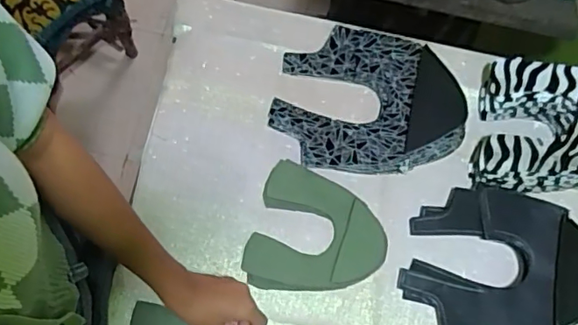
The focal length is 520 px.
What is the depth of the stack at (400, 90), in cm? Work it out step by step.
Opposite edges: (269, 109), (468, 109)
Real size ~ 26.0 cm
Size in pixels = 468 - 269 = 199 px
Distance from the camera = focal length * real size / size in pixels = 520 * 26.0 / 199 = 67.9 cm
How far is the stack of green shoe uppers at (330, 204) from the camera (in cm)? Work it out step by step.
Opposite edges: (245, 244), (387, 243)
Real size ~ 18.2 cm
Size in pixels = sqrt((387 - 245)**2 + (244 - 243)**2) = 142 px
Distance from the camera = focal length * real size / size in pixels = 520 * 18.2 / 142 = 66.6 cm
